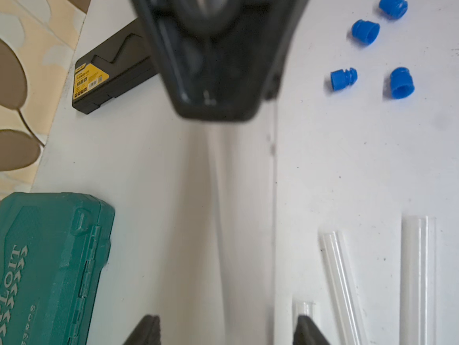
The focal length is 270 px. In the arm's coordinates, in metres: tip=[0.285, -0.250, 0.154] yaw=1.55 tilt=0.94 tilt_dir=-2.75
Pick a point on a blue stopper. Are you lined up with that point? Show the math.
Blue stopper: at (400, 80)
Going straight down, the gripper lands at: (310, 306)
Error right in the image ≈ 0.090 m
Error up in the image ≈ 0.155 m
Image right, in the arm's axes = (cos(yaw), sin(yaw)) = (cos(1.55), sin(1.55)) = (0.021, 1.000)
Image up, in the arm's axes = (-sin(yaw), cos(yaw)) = (-1.000, 0.021)
Move = error right × image right + error up × image up = 0.090 × (0.021, 1.000) + 0.155 × (-1.000, 0.021) = (-0.153, 0.093) m
New position = tip + move = (0.285, -0.250) + (-0.153, 0.093) = (0.132, -0.157) m
Length of the move = √((-0.153)² + 0.093²) = 0.179 m
Lined up (within 0.02 m)? 0.179 ≥ 0.02, so no
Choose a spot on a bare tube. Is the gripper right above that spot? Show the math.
Bare tube: at (419, 226)
Going straight down, the gripper lands at: (310, 306)
Error right in the image ≈ 0.082 m
Error up in the image ≈ 0.051 m
Image right, in the arm's axes = (cos(yaw), sin(yaw)) = (cos(1.55), sin(1.55)) = (0.021, 1.000)
Image up, in the arm's axes = (-sin(yaw), cos(yaw)) = (-1.000, 0.021)
Move = error right × image right + error up × image up = 0.082 × (0.021, 1.000) + 0.051 × (-1.000, 0.021) = (-0.049, 0.083) m
New position = tip + move = (0.285, -0.250) + (-0.049, 0.083) = (0.236, -0.167) m
Length of the move = √((-0.049)² + 0.083²) = 0.096 m
Lined up (within 0.02 m)? 0.096 ≥ 0.02, so no
